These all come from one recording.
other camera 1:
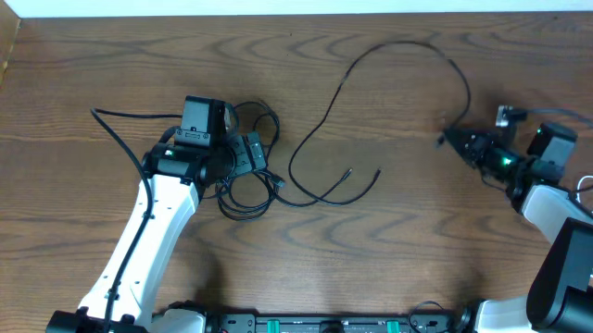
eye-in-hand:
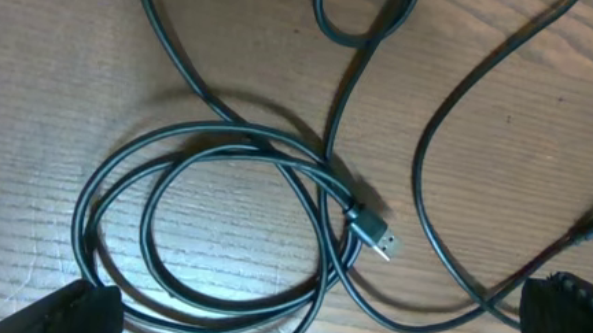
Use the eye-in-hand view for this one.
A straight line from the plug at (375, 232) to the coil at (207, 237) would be 8.5 cm long.
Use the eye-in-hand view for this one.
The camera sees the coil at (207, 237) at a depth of 22.6 cm.
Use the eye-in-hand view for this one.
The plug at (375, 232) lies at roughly 23.2 cm from the camera.
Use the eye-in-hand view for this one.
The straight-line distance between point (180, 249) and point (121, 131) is 6.4 cm.
